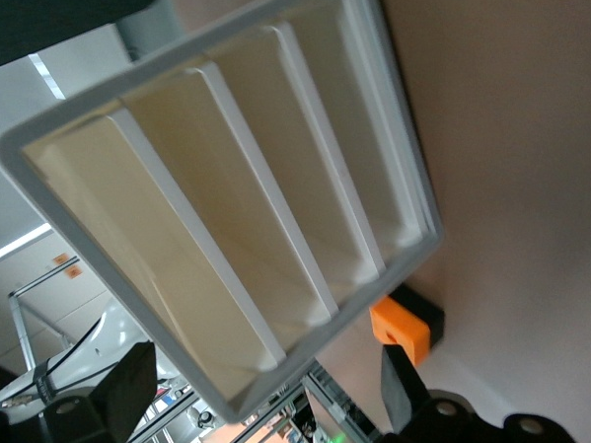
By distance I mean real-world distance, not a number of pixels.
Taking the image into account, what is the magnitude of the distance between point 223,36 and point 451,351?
51.3 cm

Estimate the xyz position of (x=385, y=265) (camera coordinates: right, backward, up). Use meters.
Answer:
(0.094, -0.403, -0.047)

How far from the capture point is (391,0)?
12.04 inches

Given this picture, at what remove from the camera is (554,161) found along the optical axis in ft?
0.90

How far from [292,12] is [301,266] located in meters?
0.21

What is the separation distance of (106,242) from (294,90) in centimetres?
18.5

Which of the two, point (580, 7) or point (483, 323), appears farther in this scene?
point (483, 323)

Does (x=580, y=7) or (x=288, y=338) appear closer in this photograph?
(x=580, y=7)

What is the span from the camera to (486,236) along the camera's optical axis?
14.56 inches

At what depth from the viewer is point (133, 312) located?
26.1 cm

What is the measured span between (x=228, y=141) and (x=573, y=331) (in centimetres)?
35.1

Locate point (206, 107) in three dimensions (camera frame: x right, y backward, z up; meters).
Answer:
(-0.064, -0.275, 0.083)

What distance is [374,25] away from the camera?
0.31 m

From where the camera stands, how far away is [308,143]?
340 millimetres

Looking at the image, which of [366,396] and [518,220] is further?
[366,396]

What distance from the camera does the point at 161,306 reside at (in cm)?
28.1

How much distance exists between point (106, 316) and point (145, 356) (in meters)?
0.62

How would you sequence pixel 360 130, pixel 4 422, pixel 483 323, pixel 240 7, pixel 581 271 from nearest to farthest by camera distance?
pixel 4 422 < pixel 581 271 < pixel 360 130 < pixel 483 323 < pixel 240 7

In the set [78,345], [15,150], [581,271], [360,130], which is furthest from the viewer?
[78,345]

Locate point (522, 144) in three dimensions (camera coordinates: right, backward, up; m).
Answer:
(0.171, -0.287, 0.058)

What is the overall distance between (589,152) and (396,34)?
0.17 m

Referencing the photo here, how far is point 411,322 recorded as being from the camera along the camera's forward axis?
507 millimetres

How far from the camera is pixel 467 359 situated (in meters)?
0.53
